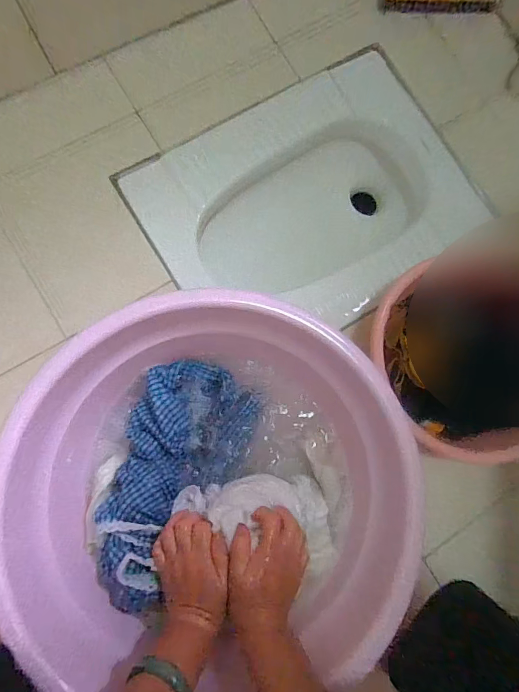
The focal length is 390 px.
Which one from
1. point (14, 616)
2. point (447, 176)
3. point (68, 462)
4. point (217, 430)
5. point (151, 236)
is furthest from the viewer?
point (447, 176)

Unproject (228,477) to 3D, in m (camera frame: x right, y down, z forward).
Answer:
(-0.043, 0.184, 0.545)

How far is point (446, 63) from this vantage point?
29.68 inches

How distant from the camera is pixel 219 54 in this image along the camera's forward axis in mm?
693

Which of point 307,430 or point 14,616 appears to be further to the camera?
point 307,430

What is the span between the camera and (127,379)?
22.34 inches

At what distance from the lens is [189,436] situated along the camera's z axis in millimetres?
547

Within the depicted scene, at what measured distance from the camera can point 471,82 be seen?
75.7 cm

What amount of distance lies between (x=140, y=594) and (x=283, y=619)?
17.3 cm

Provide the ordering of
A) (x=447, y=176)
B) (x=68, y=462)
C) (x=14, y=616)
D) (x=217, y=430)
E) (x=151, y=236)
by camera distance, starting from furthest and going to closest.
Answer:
(x=447, y=176) > (x=151, y=236) > (x=217, y=430) > (x=68, y=462) > (x=14, y=616)

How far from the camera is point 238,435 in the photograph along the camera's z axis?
0.565m

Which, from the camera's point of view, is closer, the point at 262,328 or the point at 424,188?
the point at 262,328

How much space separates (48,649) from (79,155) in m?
0.681

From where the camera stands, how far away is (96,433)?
1.775 feet

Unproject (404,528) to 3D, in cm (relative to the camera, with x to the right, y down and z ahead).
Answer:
(16.6, 20.9, 44.7)

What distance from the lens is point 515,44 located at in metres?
0.693

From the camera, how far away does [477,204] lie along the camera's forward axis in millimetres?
718

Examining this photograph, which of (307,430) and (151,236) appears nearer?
(307,430)

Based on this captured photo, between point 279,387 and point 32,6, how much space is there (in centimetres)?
68.0

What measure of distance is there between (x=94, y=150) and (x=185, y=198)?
16.7 centimetres

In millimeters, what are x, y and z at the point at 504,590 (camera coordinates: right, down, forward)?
(385, 385, 615)

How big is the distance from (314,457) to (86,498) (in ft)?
1.040

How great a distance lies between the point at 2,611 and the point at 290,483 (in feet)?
1.134
